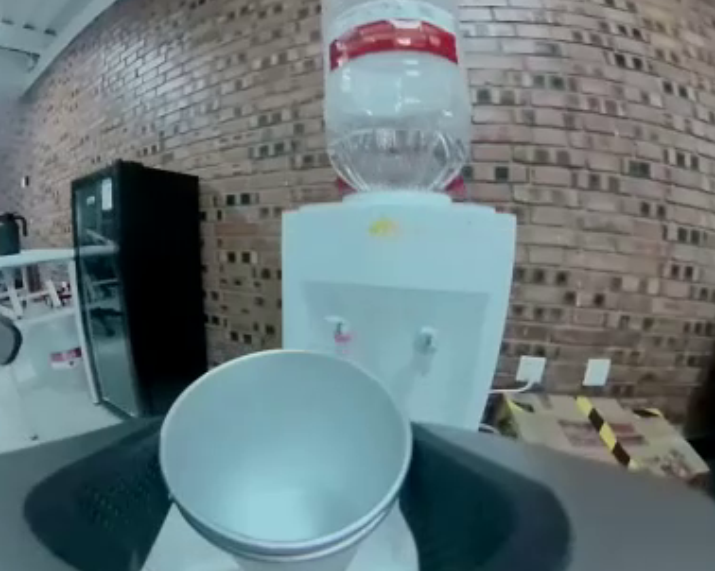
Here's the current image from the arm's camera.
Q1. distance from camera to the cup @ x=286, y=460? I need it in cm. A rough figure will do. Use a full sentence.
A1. In this image, the depth of the cup @ x=286, y=460 is roughly 9 cm.

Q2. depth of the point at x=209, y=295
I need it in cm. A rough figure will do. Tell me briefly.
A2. The depth of the point at x=209, y=295 is 113 cm.

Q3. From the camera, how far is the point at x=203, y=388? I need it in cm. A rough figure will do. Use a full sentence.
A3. By my estimate, the point at x=203, y=388 is 8 cm from the camera.

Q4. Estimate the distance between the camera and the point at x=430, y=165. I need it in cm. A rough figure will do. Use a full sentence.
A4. From the viewpoint of this photo, the point at x=430, y=165 is 41 cm away.

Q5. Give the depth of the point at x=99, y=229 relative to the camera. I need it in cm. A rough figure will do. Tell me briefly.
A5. The point at x=99, y=229 sits 70 cm from the camera.

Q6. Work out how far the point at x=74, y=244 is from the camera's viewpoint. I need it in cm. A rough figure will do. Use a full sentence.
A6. Measured from the camera, the point at x=74, y=244 is 75 cm away.

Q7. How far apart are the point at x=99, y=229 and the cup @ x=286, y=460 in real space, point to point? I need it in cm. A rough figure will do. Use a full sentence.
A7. The straight-line distance between the point at x=99, y=229 and the cup @ x=286, y=460 is 107 cm.

